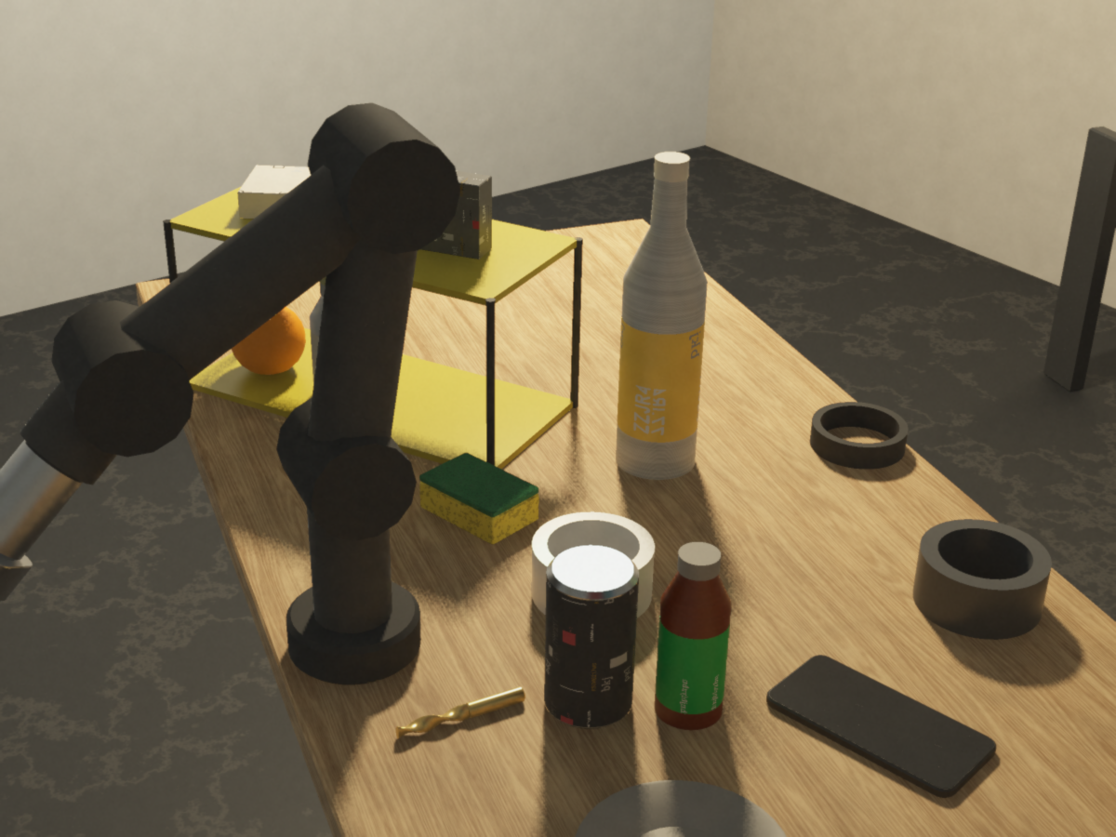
What depth would a depth sensor at the camera report for the spot at x=977, y=610 in inches?
Approximately 48.8 inches
The bottle @ x=693, y=641 from the can @ x=590, y=636, distance in inches?
Approximately 2.9 inches
At what distance from the camera does the spot at x=606, y=359 appear in inches?
Approximately 66.3 inches
What's the length of the vector from the phone @ x=883, y=725 to the spot at x=908, y=779 in inches?
Approximately 2.1 inches
What's the distance from my viewpoint to the can @ x=590, y=636 in inches?
Approximately 43.3 inches
Camera-to-bottle @ x=693, y=641 range in inches?
Approximately 43.6 inches
what is distance of the phone @ x=883, y=725 to the camera
Report lengths in inches.
Approximately 45.0 inches
closer one? the spot at x=806, y=291 / the spot at x=854, y=755
The spot at x=854, y=755
